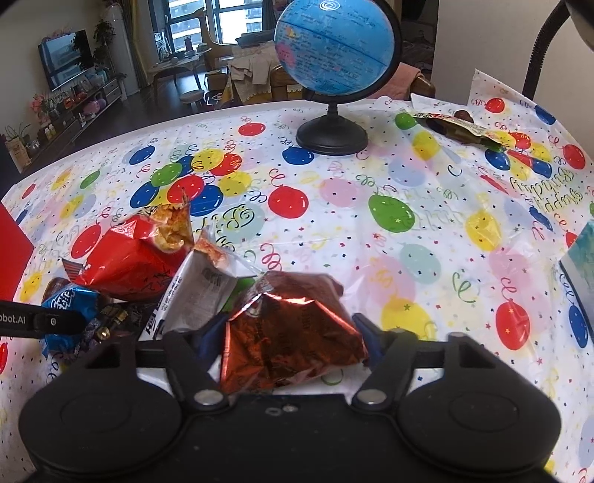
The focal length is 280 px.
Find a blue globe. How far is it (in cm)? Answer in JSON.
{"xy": [335, 47], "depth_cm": 20.6}
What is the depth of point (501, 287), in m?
0.184
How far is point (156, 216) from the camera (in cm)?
16.2
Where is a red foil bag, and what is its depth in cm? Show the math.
Pixel: (289, 331)
Endpoints: (224, 348), (342, 306)
Apparent size = sqrt((342 - 224)^2 + (348 - 306)^2) = 125 px
Real size ≈ 5.6 cm
Depth = focal length * real size / apparent size = 280 * 5.6 / 125 = 12.5 cm
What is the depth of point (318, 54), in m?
0.216
